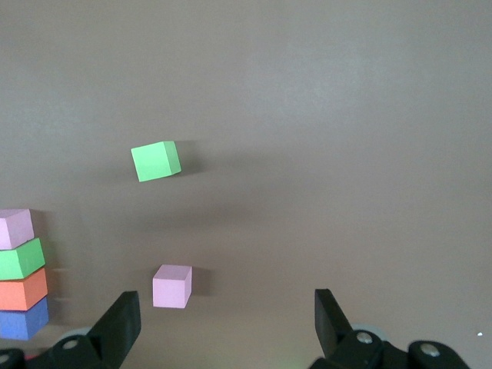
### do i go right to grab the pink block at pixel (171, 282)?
No.

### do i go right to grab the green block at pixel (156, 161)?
No.

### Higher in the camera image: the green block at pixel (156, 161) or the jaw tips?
The green block at pixel (156, 161).

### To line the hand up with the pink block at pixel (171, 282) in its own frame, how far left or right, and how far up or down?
Left 5.1 in / down 6.6 in.

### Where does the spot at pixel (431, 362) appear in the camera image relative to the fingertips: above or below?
Below.

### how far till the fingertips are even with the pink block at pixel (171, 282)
14.9 in.

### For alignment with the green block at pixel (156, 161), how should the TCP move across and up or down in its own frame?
Left 5.6 in / up 2.4 in.

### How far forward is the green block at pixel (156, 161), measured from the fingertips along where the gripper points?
13.9 in.

